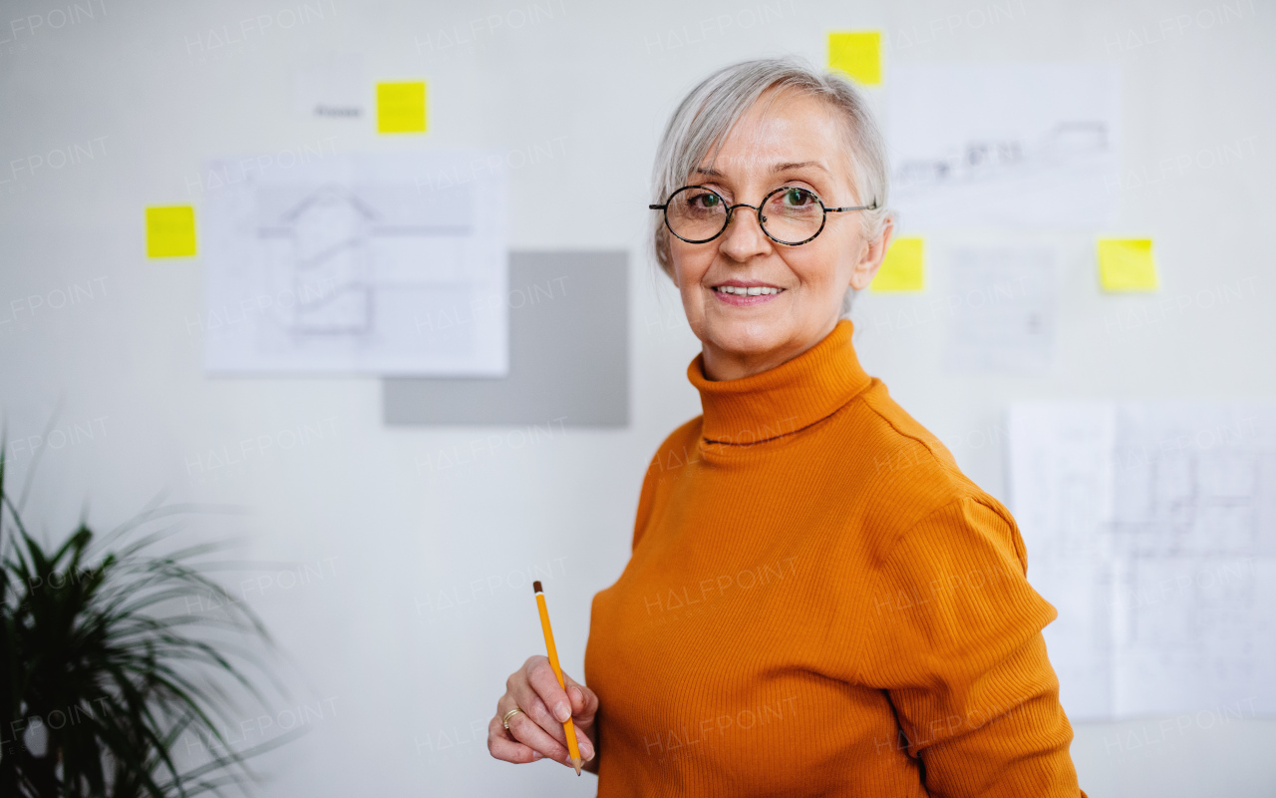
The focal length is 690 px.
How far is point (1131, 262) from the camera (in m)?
1.186
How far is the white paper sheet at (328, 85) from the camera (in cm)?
123.8
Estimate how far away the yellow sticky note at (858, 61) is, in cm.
119.1
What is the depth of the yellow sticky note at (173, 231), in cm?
127.8
